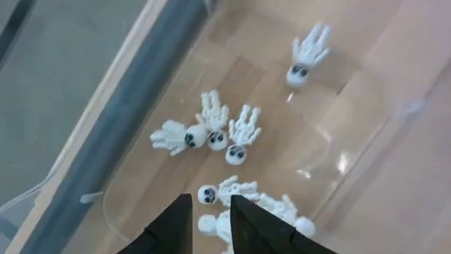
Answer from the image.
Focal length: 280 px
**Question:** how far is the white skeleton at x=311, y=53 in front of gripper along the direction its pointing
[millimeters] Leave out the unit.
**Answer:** 77

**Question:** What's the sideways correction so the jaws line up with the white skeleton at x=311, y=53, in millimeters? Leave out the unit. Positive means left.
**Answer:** -62

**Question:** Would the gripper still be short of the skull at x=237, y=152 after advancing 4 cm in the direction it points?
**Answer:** yes

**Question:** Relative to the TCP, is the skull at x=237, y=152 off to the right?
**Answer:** yes

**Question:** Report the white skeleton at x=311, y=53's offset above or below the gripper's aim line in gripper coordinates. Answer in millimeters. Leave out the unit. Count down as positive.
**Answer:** -57

